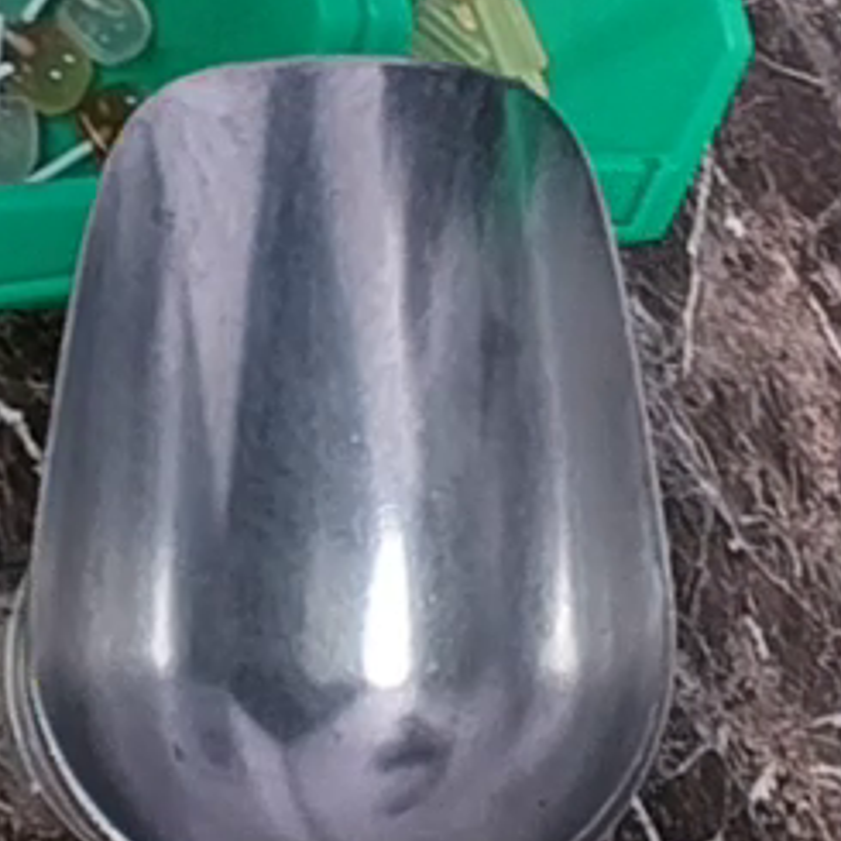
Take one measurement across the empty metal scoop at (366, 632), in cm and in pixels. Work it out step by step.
True size ~ 5.9 cm
Opposite edges: (34, 573), (672, 688)
Size in the image = sqrt((672 - 34)**2 + (688 - 573)**2) = 648 px
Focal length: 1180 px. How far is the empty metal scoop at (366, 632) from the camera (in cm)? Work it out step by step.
Distance from the camera = focal length * true size / size in the image = 1180 * 5.9 / 648 = 10.7 cm
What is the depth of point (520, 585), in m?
0.102
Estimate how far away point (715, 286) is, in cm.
37.0
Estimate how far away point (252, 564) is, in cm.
10.0
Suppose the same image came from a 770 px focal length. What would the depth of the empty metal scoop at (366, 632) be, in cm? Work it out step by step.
Distance from the camera = focal length * true size / size in the image = 770 * 5.9 / 648 = 7.0 cm
